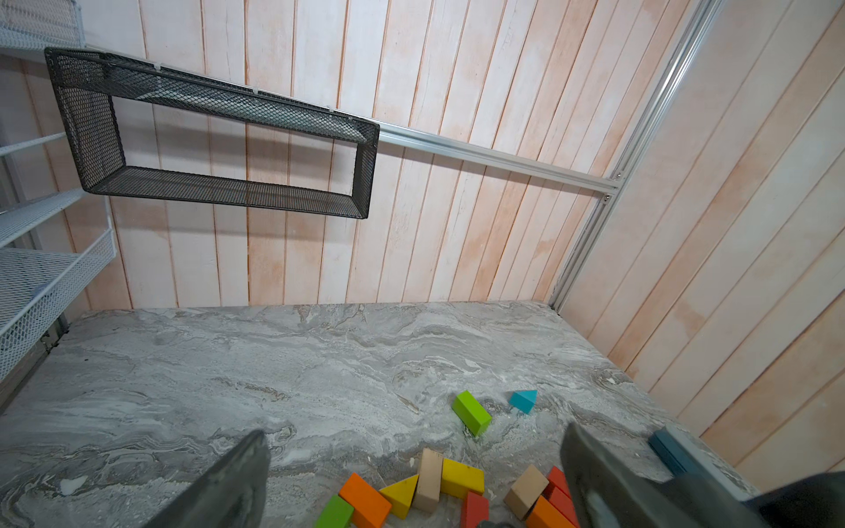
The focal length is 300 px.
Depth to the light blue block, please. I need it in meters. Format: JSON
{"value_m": 0.533}

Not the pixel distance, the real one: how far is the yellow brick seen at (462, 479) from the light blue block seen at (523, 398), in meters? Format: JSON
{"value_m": 0.204}

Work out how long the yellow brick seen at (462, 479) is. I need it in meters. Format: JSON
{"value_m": 0.057}

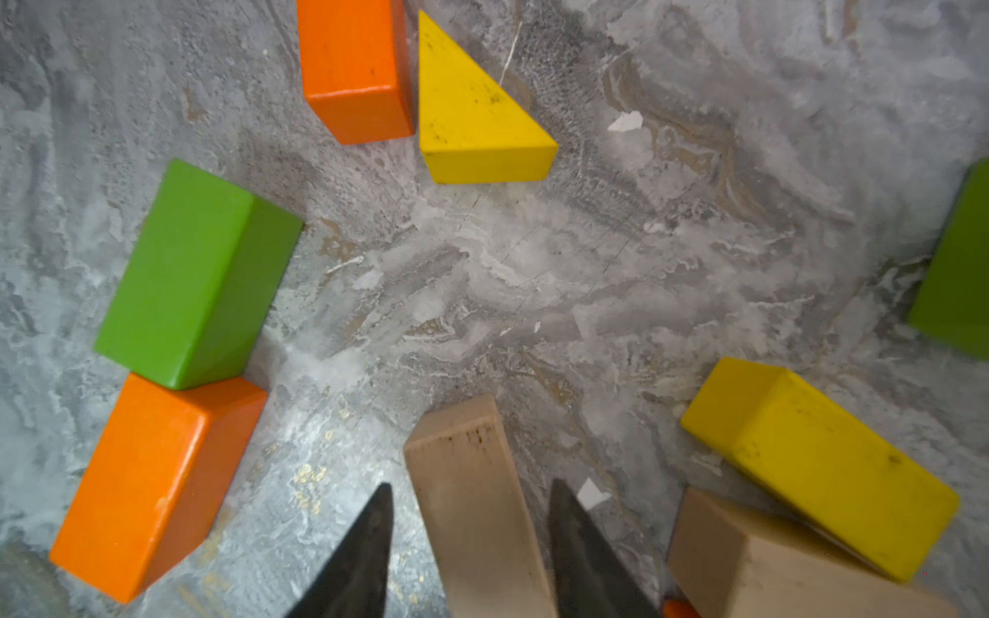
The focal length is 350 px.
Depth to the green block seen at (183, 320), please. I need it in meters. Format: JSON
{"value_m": 0.105}

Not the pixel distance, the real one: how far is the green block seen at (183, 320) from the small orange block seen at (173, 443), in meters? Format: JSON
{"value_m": 0.035}

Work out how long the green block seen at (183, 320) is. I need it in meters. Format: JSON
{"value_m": 0.061}

